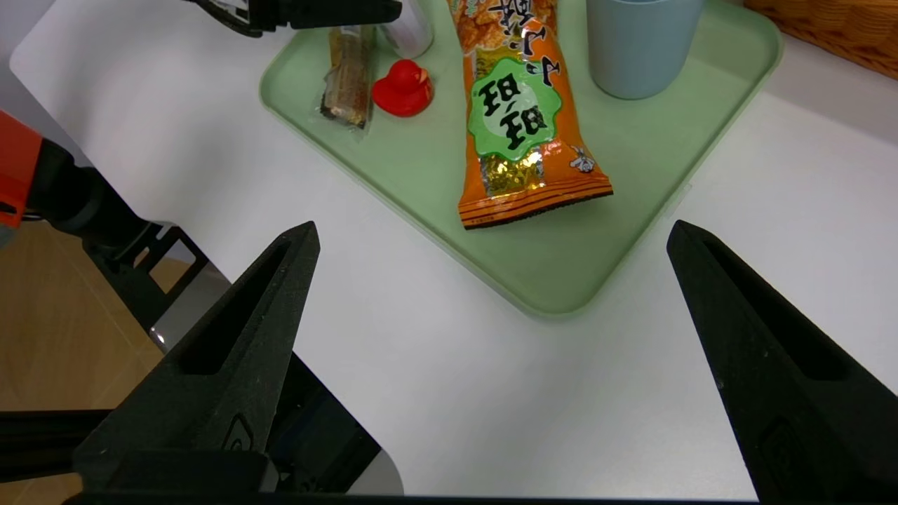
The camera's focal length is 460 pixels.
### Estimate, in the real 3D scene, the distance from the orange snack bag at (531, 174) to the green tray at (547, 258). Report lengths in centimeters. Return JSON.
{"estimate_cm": 6.2}

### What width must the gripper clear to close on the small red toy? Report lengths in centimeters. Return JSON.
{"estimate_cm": 4.7}

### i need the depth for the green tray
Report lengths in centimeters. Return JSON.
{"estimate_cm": 33.0}

